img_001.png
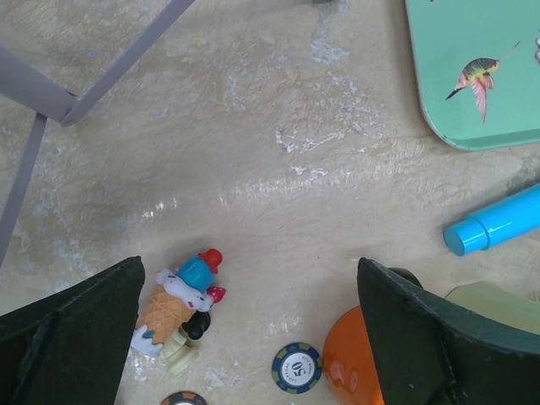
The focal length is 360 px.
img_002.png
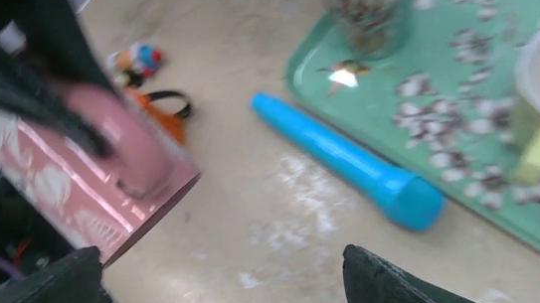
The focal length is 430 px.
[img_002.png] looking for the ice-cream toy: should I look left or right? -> Right
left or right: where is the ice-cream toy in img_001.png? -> Left
